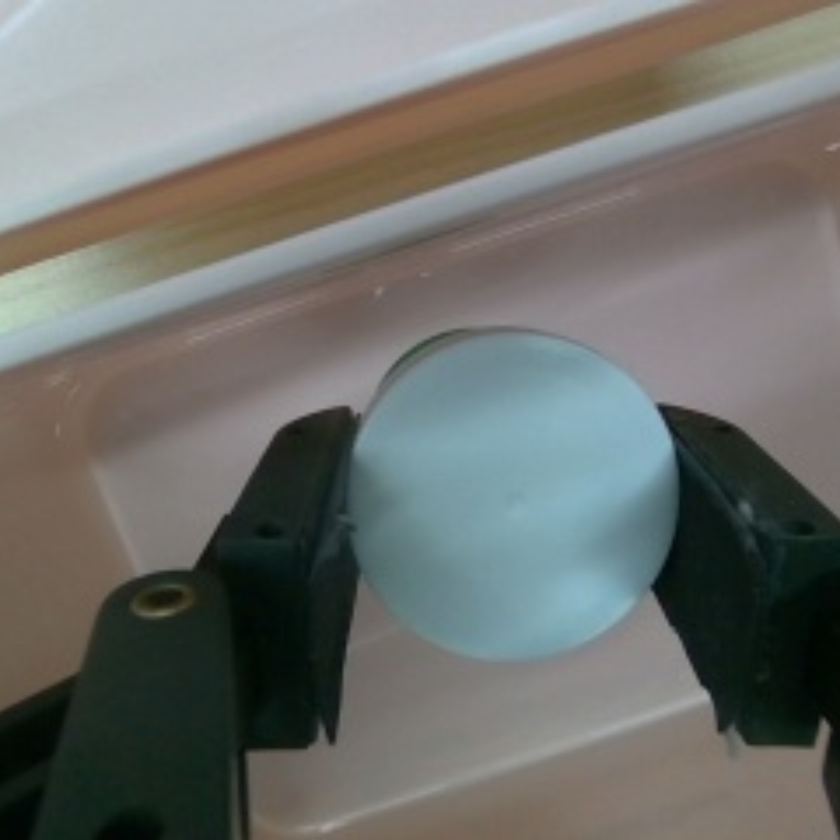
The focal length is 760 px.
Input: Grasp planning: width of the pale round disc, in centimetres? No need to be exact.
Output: Side to side, the width of the pale round disc is about 4 cm.
